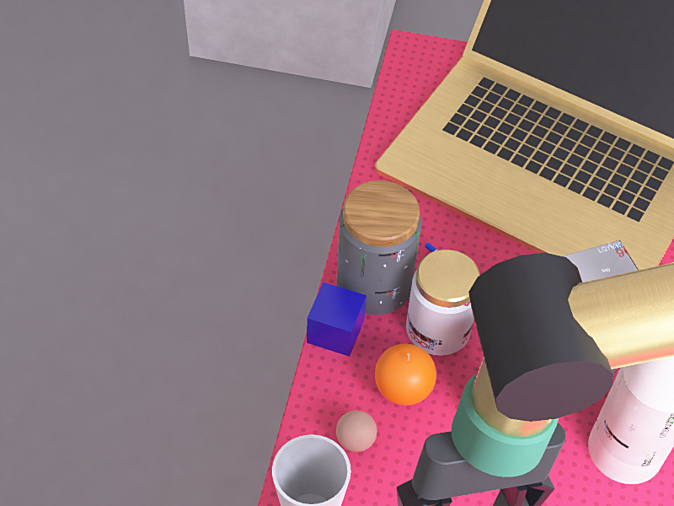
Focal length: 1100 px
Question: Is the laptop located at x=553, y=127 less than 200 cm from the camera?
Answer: Yep.

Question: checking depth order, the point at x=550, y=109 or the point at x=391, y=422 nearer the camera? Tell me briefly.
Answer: The point at x=391, y=422 is nearer.

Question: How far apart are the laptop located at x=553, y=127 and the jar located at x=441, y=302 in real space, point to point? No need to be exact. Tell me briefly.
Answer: Around 38 cm, point to point.

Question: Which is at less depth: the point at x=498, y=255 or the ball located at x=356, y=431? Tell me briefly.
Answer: Looks like the ball located at x=356, y=431.

